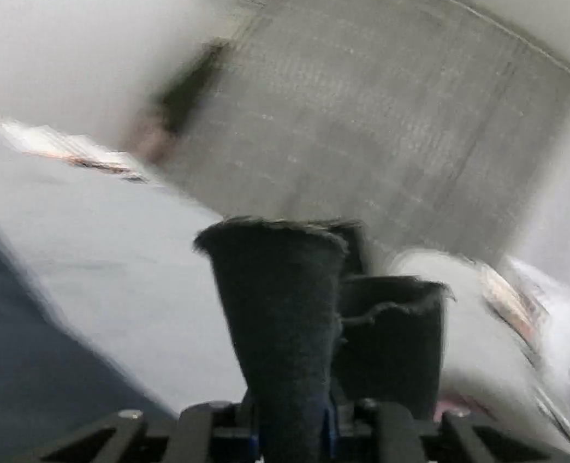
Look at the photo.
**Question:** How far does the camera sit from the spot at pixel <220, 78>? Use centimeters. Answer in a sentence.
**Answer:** Measured from the camera, the spot at pixel <220, 78> is 276.1 centimeters away.

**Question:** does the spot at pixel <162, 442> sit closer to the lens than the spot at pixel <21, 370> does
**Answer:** Yes.

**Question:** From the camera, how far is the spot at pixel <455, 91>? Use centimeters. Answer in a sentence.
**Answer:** Measured from the camera, the spot at pixel <455, 91> is 244.0 centimeters away.

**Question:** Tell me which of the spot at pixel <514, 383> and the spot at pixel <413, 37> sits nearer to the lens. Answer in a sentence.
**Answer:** Weighing the spot at pixel <514, 383> against the spot at pixel <413, 37> for camera distance, the nearer is the spot at pixel <514, 383>.

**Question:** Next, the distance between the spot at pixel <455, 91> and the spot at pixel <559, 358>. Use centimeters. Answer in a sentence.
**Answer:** The distance of the spot at pixel <455, 91> from the spot at pixel <559, 358> is about 233.6 centimeters.

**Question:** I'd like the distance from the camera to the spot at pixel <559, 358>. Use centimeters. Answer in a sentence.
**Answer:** From the viewpoint of this photo, the spot at pixel <559, 358> is 52.3 centimeters away.

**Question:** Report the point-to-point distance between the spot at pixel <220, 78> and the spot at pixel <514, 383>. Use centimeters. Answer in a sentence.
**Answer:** The estimated distance from the spot at pixel <514, 383> to the spot at pixel <220, 78> is 273.6 centimeters.

